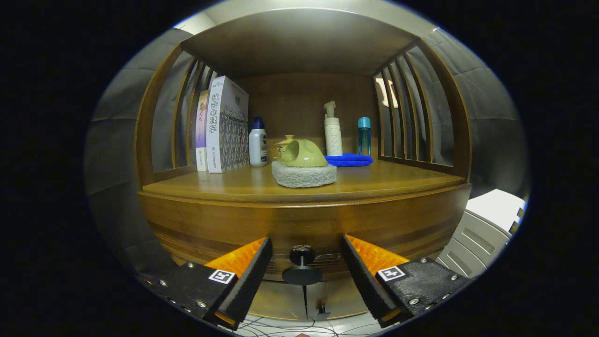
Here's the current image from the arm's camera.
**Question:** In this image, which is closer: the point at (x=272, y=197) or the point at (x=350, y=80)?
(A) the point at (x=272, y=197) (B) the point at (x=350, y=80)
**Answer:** A

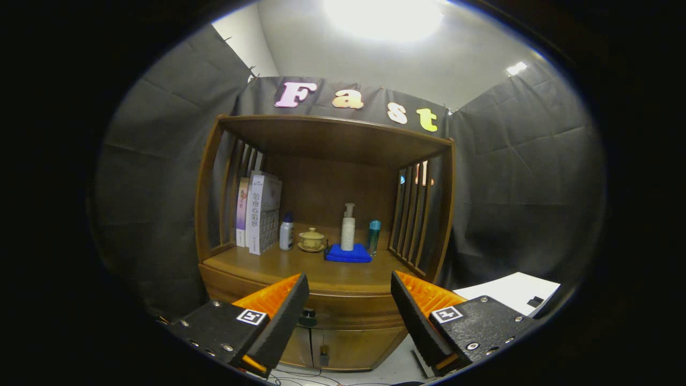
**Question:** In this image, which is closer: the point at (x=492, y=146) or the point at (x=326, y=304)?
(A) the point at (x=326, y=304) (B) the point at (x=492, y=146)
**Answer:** A

